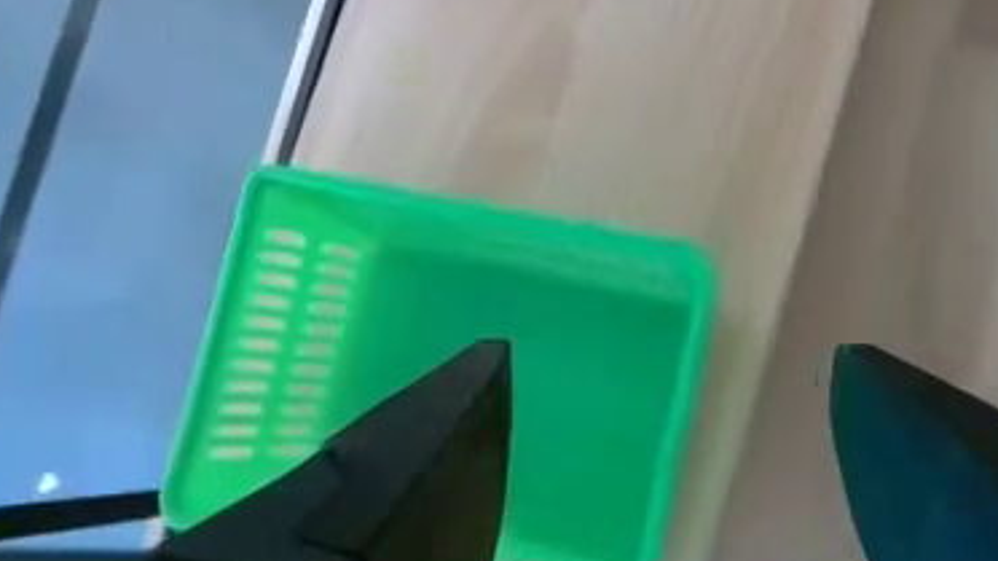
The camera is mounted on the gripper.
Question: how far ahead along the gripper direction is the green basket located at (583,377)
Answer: 15.8 cm

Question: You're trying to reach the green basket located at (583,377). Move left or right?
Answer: Left

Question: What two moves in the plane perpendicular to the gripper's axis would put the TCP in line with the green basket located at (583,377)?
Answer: Left 1.9 cm / down 8.8 cm

